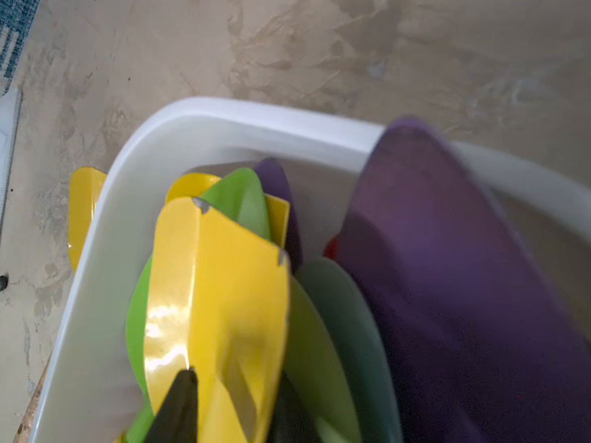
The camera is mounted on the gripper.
the spot at (272, 280) z distance from camera:
8.9 centimeters
the spot at (273, 399) distance from lens:
8.2 centimeters
nearest to cam (the spot at (112, 414)|the storage box at pixel (222, 116)):
the storage box at pixel (222, 116)
the yellow shovel at pixel (222, 276) camera distance:
10.0 centimeters
